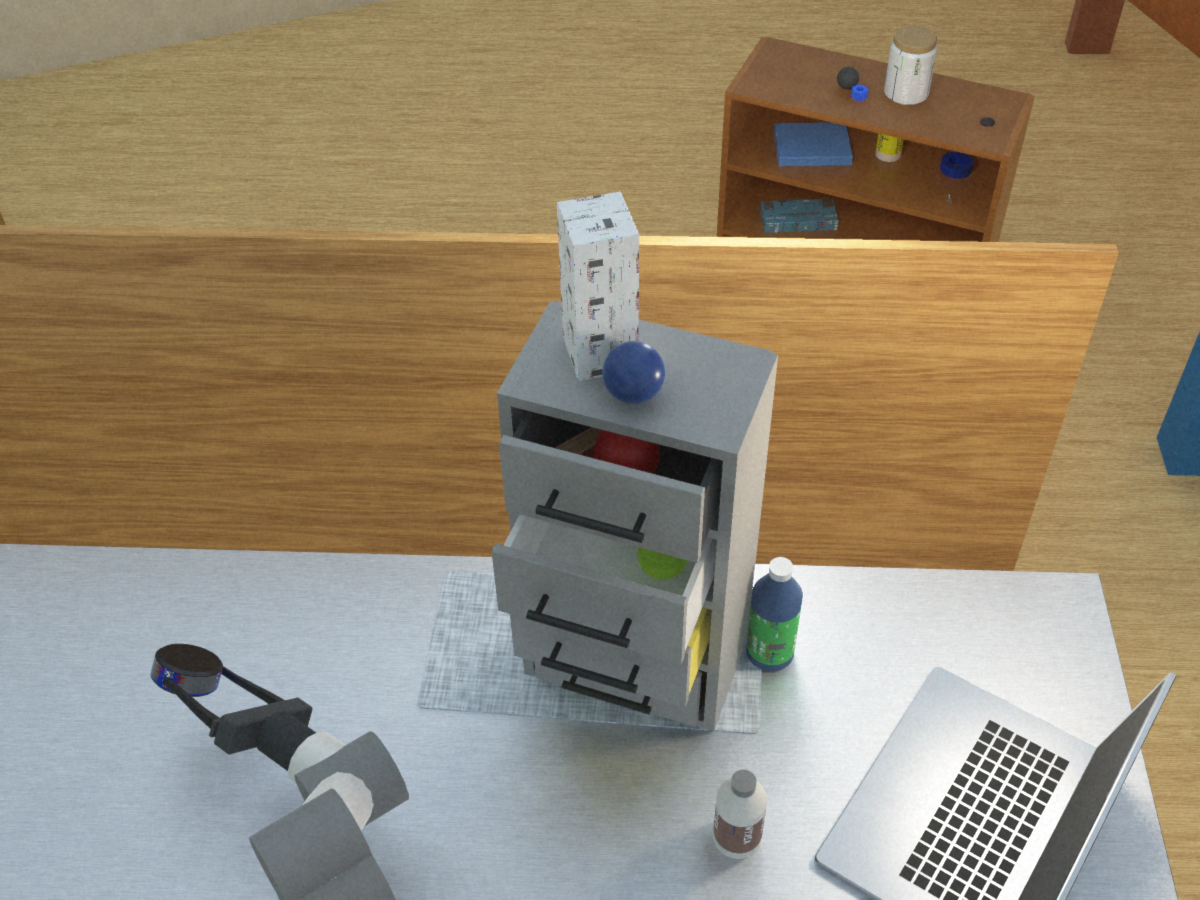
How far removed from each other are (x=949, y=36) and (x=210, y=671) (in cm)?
316.7

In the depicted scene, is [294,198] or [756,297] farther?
[294,198]

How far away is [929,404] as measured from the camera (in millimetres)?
2245

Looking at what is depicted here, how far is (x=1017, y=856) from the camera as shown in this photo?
1.72 m

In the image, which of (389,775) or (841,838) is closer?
(389,775)

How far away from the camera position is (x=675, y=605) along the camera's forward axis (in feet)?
4.96

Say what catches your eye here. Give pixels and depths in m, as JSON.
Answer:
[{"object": "laptop", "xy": [980, 799], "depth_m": 1.770}, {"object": "bottle", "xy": [739, 815], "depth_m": 1.662}]

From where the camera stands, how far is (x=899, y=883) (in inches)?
66.81

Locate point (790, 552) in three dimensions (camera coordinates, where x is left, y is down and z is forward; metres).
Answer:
(-0.344, 0.185, 2.540)

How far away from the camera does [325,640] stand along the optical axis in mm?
1964

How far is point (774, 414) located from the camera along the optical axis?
2.28m

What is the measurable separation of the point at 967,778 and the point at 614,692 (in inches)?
18.26

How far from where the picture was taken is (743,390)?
1.51 meters

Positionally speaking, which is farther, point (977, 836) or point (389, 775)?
point (977, 836)

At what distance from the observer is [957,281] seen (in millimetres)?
2055

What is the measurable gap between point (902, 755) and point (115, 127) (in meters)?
2.97

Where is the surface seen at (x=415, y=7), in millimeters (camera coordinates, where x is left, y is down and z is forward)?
(560, -1344, 4265)

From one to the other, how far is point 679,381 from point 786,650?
1.719ft
